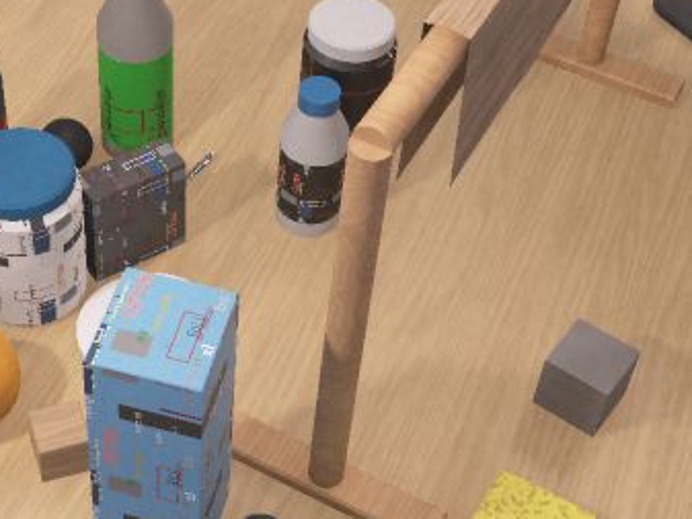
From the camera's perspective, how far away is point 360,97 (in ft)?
3.493

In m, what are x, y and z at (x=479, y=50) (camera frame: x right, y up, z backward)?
(0.072, 0.114, -0.802)

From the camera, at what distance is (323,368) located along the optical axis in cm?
85.8

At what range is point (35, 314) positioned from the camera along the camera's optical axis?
100.6 cm

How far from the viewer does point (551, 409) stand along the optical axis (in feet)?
3.314

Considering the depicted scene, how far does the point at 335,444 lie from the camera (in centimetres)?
90.4

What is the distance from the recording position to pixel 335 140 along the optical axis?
103.9 cm

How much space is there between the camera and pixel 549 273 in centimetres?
109.9

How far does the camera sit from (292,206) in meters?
1.081

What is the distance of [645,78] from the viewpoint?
1241 mm
